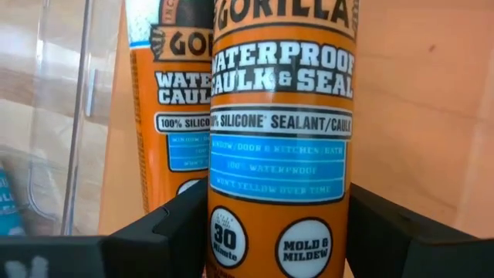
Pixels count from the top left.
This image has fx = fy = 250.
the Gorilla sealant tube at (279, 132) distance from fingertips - 5 cm.
